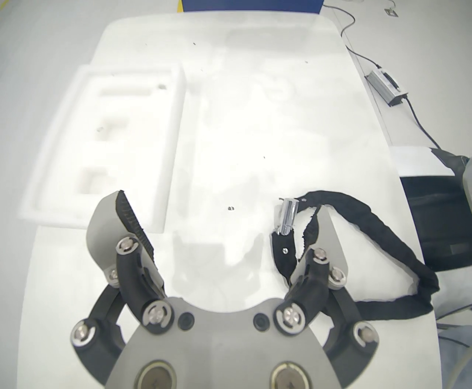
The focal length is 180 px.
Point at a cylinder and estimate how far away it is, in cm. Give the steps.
Location: (287, 214)
Opposite edges: (282, 235), (291, 198)
Size in pixels = sqrt((291 - 282)^2 + (235 - 198)^2) = 38 px
True size ≈ 5.2 cm
Distance from the camera = focal length * true size / size in pixels = 180 * 5.2 / 38 = 24.6 cm
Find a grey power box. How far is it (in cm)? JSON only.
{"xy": [387, 88], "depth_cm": 108.2}
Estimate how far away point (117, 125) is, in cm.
28.3
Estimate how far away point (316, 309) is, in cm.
6.6
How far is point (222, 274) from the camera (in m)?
0.241
